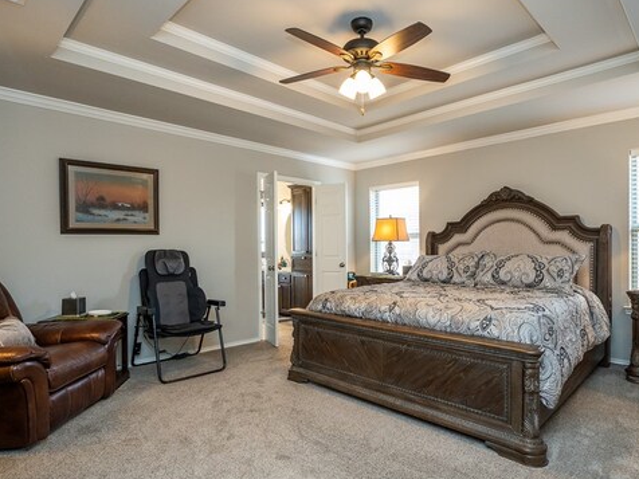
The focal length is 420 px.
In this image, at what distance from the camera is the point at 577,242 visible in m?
3.94

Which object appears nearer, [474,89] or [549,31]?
[549,31]

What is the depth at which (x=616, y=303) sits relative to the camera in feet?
12.3

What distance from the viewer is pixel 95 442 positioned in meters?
2.62

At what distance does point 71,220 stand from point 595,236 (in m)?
4.92

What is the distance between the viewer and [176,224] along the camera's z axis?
182 inches

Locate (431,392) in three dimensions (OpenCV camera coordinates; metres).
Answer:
(0.75, 1.02, 2.67)

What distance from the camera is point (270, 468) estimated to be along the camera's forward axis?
2.22 metres

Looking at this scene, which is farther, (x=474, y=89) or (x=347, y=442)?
(x=474, y=89)

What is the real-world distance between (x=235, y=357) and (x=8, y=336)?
6.89 ft

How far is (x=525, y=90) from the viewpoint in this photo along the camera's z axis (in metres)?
3.53

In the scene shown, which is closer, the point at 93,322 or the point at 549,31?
the point at 549,31

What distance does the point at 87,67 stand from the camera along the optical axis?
318 cm

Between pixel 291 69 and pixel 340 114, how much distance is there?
98 centimetres

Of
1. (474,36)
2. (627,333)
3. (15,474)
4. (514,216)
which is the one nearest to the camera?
(15,474)

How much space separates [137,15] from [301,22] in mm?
1019

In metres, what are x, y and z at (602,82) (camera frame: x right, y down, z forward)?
(2.23, -1.24, 3.12)

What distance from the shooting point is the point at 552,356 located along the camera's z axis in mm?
2328

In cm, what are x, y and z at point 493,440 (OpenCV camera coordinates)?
(101, 116, 229)

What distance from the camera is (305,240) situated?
21.8ft

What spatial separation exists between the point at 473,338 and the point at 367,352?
88 cm

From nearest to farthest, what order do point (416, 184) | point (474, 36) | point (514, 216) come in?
point (474, 36)
point (514, 216)
point (416, 184)

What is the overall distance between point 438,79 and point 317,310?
2.03 meters
